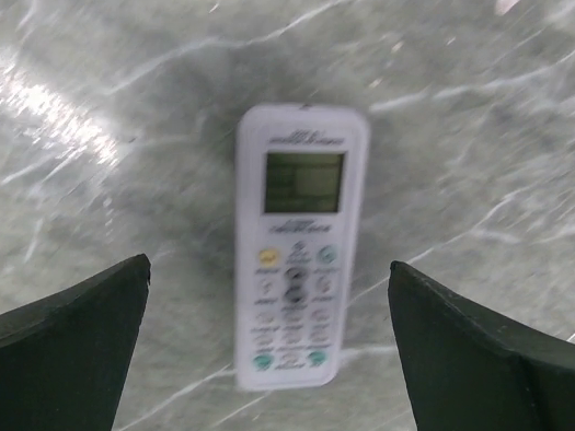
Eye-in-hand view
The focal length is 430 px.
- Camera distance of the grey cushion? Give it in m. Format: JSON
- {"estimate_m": null}
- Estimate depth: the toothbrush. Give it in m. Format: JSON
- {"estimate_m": null}
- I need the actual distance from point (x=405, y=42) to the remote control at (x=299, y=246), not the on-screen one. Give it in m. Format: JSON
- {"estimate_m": 0.092}
